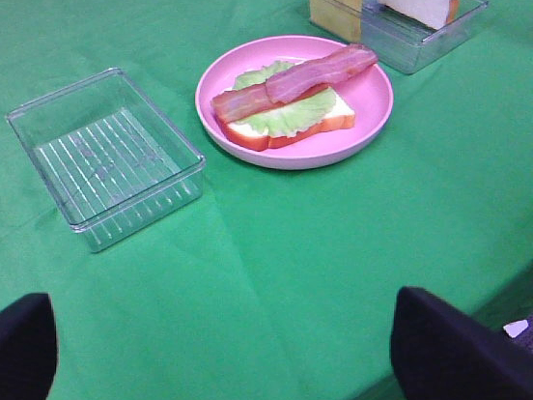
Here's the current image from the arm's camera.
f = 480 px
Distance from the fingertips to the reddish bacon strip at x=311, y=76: 18 inches.
